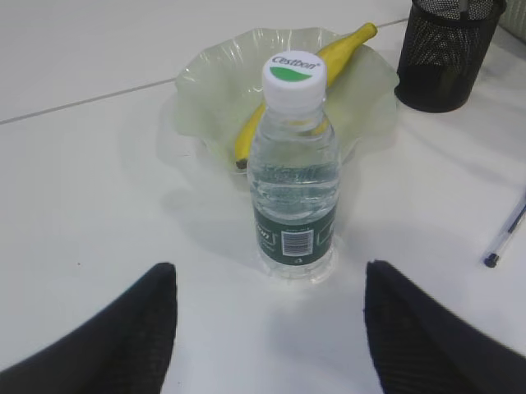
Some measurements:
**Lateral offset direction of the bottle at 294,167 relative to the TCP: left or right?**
right

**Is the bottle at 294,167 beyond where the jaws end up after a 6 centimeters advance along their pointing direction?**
Yep

